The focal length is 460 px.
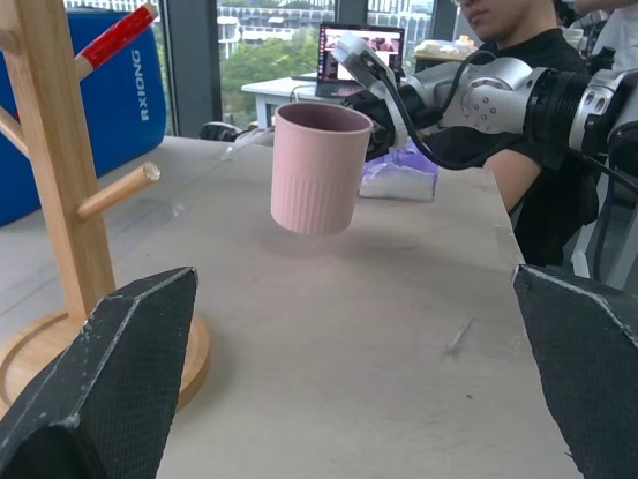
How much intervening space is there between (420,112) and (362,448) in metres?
0.305

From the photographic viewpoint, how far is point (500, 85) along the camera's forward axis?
386 millimetres

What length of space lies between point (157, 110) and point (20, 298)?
0.385 metres

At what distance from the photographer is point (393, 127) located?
0.412 metres

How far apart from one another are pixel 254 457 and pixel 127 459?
0.171m

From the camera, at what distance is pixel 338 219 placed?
0.384m

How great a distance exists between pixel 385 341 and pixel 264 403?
0.317 feet

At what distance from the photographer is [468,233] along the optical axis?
1.524ft

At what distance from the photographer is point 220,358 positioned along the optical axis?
0.281 m

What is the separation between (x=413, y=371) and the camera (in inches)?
11.11

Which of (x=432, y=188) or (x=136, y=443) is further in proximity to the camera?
(x=432, y=188)

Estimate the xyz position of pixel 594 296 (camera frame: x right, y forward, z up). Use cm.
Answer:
(4.6, 7.5, -0.9)

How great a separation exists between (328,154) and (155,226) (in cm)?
20.2

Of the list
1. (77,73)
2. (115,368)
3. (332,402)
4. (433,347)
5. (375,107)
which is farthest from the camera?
(375,107)

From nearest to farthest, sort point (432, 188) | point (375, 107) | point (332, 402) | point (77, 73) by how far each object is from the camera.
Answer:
point (77, 73) → point (332, 402) → point (375, 107) → point (432, 188)

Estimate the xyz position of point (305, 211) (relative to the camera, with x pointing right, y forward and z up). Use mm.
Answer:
(-11, 373, 22)

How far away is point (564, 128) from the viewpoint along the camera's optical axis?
36.2 centimetres

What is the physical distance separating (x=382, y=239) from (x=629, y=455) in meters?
0.377

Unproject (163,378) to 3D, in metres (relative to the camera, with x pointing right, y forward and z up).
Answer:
(-0.028, 0.080, -0.025)

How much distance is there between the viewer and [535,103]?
372 millimetres

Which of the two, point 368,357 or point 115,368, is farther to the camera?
point 368,357

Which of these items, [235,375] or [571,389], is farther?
[235,375]

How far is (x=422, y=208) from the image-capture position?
519 millimetres
